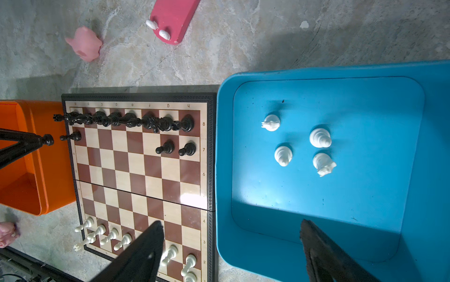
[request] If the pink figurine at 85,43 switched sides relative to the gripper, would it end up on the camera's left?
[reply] No
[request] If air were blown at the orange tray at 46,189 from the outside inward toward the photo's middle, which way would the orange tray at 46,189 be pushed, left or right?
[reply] Right
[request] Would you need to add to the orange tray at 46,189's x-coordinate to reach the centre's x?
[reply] Yes
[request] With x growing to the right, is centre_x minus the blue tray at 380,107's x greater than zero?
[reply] No
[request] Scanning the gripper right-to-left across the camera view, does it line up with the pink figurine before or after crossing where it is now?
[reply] After
